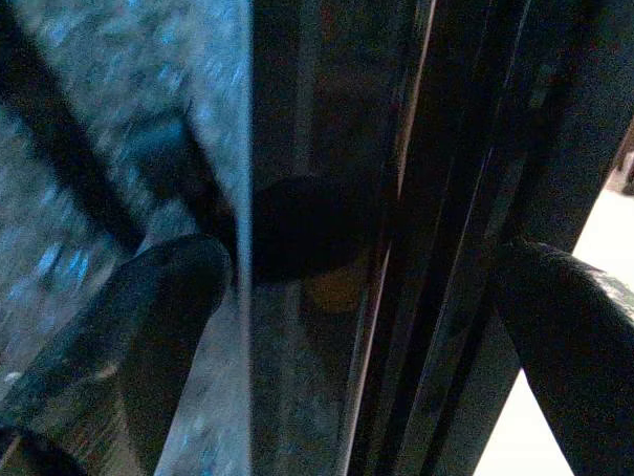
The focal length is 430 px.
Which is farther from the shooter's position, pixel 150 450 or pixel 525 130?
pixel 525 130

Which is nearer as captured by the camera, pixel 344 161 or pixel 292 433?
pixel 344 161

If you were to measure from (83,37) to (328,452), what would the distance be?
0.140m

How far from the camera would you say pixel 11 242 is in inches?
3.26

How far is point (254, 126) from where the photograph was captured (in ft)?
0.279

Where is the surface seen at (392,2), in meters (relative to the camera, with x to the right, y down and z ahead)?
(0.015, -0.046, 0.080)

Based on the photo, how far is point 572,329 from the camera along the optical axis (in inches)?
2.87

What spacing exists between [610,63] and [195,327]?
10.4 centimetres

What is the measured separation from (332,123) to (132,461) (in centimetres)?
6.8

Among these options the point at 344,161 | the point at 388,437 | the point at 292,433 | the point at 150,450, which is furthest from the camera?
the point at 388,437

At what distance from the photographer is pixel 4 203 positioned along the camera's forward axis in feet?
0.268

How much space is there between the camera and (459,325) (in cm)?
12.8

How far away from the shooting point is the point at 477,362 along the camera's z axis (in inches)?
5.33

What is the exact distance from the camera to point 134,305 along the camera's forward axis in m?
0.064

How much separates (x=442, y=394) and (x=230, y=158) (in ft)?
0.352

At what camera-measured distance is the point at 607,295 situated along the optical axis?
0.067 m

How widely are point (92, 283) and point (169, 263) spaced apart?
0.035m

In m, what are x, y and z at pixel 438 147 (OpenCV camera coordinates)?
(0.028, -0.021, 0.098)

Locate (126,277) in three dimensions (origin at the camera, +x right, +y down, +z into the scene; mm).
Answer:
(-32, 6, 70)

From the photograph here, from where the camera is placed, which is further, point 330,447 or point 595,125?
point 330,447

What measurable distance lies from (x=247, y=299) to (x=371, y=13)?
0.226 feet

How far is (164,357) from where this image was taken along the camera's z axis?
0.228 ft

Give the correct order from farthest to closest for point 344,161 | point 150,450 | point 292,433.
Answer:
point 292,433 → point 344,161 → point 150,450
